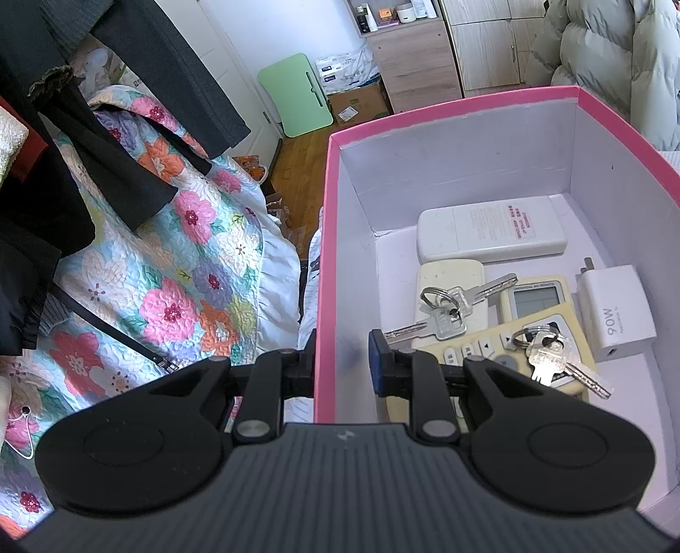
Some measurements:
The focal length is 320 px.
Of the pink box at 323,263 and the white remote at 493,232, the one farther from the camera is the white remote.
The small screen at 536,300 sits eighteen centimetres from the camera.
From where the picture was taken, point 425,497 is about four centimetres away.
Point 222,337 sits seventy-nine centimetres from the camera.
